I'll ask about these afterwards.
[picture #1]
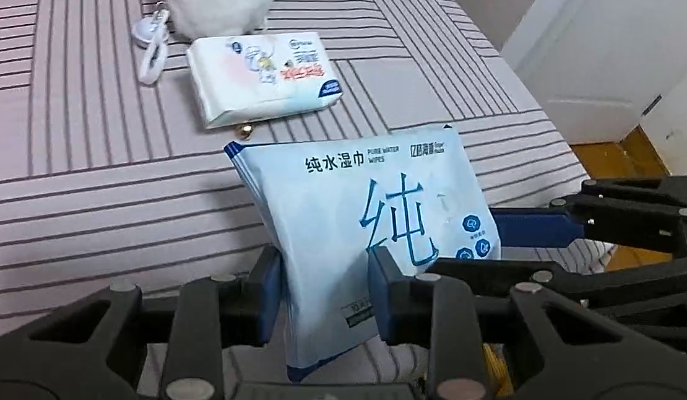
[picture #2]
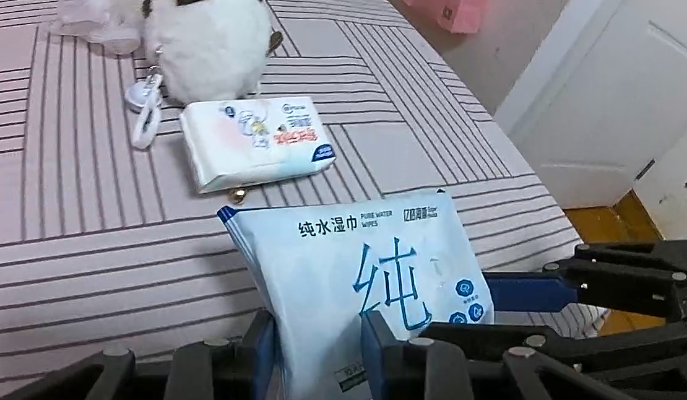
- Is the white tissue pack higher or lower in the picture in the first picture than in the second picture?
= higher
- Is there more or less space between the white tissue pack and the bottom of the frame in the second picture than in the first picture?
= less
